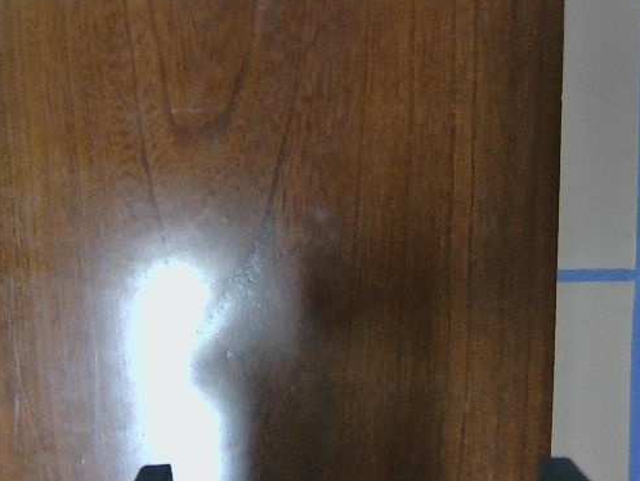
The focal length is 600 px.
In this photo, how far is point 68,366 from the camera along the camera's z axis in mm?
275

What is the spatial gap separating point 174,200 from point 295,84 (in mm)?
74

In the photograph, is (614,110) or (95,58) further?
(614,110)

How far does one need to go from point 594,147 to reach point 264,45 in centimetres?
31.2

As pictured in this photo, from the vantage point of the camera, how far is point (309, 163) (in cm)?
26.6

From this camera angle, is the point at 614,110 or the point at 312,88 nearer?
the point at 312,88

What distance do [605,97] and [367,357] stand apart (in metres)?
0.319

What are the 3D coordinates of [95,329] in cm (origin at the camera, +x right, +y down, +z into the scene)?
(-10.3, 4.1, 27.4)

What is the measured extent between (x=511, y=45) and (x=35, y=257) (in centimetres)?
23.0

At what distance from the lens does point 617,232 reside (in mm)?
478

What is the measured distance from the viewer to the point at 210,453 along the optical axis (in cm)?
27.6

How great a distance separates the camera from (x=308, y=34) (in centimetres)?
26.3

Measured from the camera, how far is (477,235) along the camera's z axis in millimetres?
265

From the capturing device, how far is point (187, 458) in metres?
0.276

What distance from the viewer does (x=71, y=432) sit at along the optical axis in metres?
0.277

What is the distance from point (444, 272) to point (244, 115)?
112 mm

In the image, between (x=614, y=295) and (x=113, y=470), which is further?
(x=614, y=295)

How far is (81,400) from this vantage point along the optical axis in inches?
10.86

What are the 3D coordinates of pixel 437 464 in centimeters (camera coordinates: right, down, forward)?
(5.3, 10.2, 27.2)

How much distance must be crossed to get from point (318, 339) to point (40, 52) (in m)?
0.178

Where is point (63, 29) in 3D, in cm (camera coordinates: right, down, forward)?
(-11.3, -9.3, 26.6)
